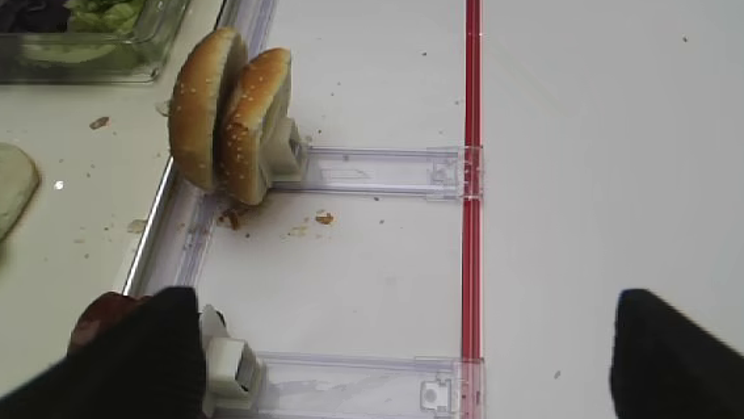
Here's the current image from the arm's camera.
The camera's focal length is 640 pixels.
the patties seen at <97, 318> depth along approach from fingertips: 13.8 centimetres
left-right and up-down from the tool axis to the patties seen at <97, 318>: 13.4 centimetres to the left and 9.3 centimetres down
